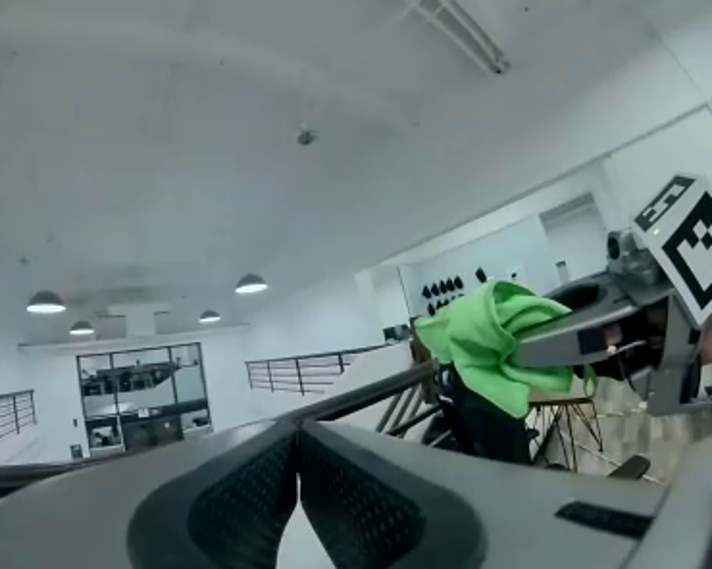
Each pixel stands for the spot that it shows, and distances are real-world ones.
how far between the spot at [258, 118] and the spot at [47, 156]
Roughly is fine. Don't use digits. two hundred twenty-seven centimetres
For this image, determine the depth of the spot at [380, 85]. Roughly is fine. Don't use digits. two hundred seventy-five centimetres
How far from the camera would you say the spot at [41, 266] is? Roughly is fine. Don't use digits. two hundred seventy-six centimetres
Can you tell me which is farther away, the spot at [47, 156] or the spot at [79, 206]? the spot at [79, 206]
